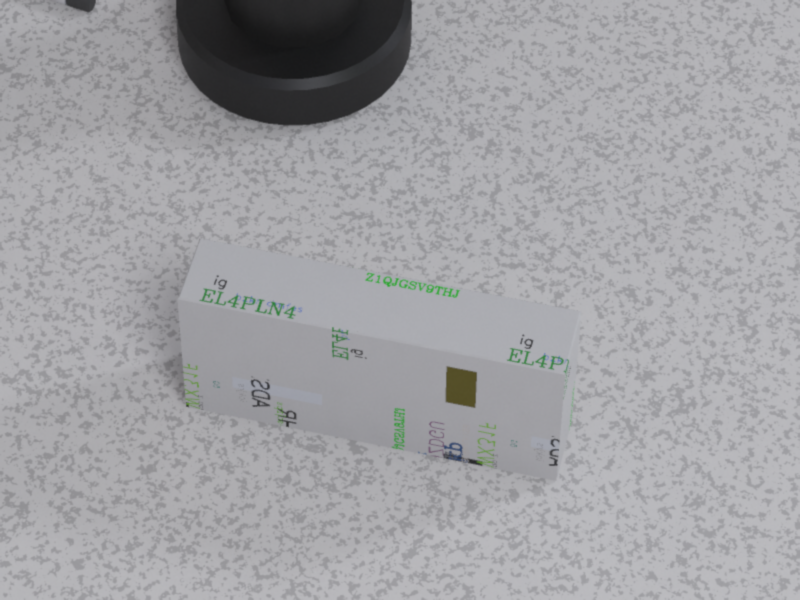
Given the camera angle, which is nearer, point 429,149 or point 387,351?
point 387,351

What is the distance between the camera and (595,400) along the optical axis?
1.470 meters

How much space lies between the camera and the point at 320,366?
141.3cm

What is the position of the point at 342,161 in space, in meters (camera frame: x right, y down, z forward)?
(-0.029, -0.071, 1.562)

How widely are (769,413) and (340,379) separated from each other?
211 mm

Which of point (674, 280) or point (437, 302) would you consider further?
point (674, 280)

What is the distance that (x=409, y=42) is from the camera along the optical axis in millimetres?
1595

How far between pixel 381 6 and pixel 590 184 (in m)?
0.144

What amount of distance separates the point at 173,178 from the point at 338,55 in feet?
0.344

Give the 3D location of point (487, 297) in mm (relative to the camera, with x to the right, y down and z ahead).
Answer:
(40, -1, 1400)

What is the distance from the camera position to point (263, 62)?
61.27 inches

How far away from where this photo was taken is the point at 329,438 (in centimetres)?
145.5

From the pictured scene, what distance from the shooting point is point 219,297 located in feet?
4.588

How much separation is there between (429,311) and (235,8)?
24.8 cm

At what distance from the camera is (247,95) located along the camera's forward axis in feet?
5.117

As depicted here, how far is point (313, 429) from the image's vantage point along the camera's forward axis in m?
1.454
